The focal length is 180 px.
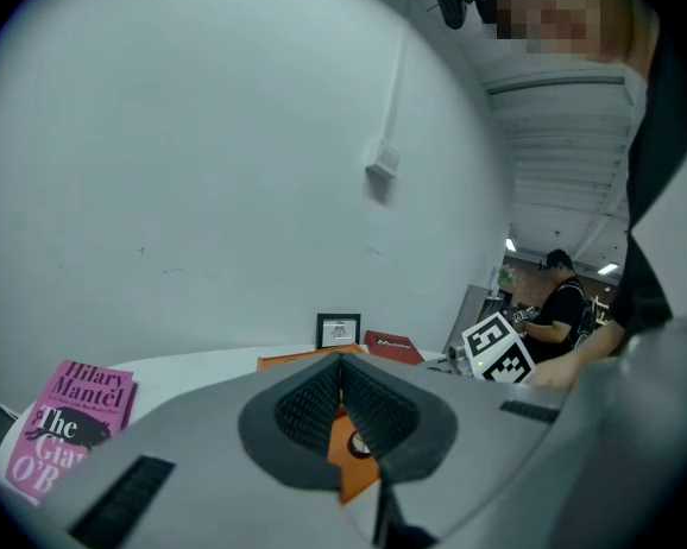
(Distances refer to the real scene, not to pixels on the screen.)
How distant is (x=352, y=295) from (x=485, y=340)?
0.401 meters

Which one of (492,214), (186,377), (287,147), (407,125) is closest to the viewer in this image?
(186,377)

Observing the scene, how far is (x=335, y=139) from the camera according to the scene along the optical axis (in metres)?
0.392

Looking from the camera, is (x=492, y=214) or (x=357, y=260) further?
(x=492, y=214)

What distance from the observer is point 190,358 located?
12.04 inches

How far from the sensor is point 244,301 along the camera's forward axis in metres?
0.388

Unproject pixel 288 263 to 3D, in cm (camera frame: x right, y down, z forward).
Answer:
(-13.4, -2.7, 42.2)

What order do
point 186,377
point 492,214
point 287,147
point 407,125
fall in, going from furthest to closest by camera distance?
point 492,214, point 407,125, point 287,147, point 186,377

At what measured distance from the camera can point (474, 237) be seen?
0.974m

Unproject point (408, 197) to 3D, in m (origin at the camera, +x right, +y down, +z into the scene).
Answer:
(0.226, -0.264, 0.576)

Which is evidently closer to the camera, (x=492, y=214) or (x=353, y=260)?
(x=353, y=260)

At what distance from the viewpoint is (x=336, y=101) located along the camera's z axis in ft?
1.173

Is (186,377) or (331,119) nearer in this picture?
(186,377)

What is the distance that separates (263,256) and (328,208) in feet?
0.657

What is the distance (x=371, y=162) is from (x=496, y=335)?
1.540ft

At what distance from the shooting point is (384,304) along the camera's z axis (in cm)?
65.3

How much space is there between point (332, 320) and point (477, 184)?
1108 mm

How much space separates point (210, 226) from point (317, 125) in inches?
13.58

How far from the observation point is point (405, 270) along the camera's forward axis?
66.7cm

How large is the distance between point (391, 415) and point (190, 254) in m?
0.423

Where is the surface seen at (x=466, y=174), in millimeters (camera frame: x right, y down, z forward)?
(652, -519, 768)

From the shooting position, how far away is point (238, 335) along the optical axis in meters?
0.400

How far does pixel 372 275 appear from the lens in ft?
1.900
